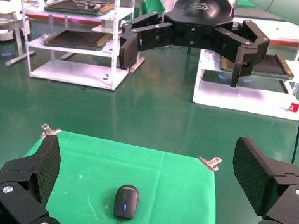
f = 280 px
Q1. Where along the depth axis is the mouse seen at (125, 201), counting from the camera?
a: 0.674 meters
b: 1.196 meters
A1. a

Q2. Distance of the spot at (92, 147) from the lens?
a: 0.896 meters
b: 0.524 meters
A2. a

Q3. 0.2 meters: is the spot at (284, 212) farther than that from the camera?
a: No
b: Yes
A3. a

Q4. How far is it from the mouse seen at (125, 201) over to the spot at (163, 190)?
a: 0.134 meters
b: 0.213 meters
A4. a

Q5. Please determine whether the spot at (126, 159) is closer to the camera than the spot at (29, 206).
a: No
b: Yes
A5. a

Q6. From where the camera stands, is the spot at (171, 178) or the spot at (247, 163) closer?
a: the spot at (247, 163)
b: the spot at (171, 178)
A6. a

Q7. Estimate the camera's range to the spot at (163, 190).
a: 0.261 meters
b: 0.764 meters
c: 0.446 meters
d: 1.308 meters
A7. b

